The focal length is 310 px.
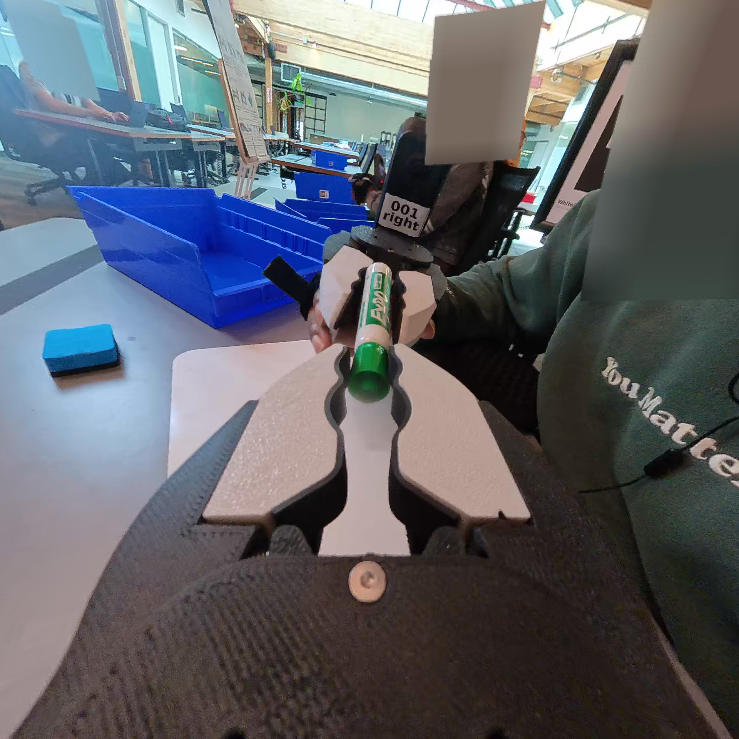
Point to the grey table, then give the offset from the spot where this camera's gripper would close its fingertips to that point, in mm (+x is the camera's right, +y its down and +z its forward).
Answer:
(71, 461), offset (-206, 72, 70)

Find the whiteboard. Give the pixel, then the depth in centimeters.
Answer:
(223,383), 30.2 centimeters

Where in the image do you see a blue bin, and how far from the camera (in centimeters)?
[179,256], 33.6 centimeters

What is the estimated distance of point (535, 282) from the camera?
39.2cm

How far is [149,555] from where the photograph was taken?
56mm

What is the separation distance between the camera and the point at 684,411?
20.0 cm

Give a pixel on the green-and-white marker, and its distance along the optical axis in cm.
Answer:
[373,316], 15.5 cm

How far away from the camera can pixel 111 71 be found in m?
3.874

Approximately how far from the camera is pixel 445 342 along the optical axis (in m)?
0.414

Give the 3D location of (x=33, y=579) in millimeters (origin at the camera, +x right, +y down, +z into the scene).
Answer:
(-174, 108, 161)

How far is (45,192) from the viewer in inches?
123.92

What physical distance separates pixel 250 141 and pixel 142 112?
3.020 metres

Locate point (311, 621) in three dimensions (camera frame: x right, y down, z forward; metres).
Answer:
(-0.008, 0.037, 0.045)

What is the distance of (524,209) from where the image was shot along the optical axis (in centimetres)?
335.8

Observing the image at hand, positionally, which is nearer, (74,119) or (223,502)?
(223,502)

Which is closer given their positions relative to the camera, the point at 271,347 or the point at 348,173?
the point at 271,347

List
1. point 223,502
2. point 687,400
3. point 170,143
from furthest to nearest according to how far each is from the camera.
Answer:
point 170,143 → point 687,400 → point 223,502

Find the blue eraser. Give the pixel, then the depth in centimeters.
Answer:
[81, 347], 28.1 centimeters

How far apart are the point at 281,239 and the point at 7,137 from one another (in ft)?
13.328

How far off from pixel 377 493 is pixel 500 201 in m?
1.114

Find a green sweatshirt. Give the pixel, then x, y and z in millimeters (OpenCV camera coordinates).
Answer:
(639, 440), at (192, 51, 221)

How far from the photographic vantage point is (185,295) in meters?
0.377

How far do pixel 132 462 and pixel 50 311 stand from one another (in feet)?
0.887
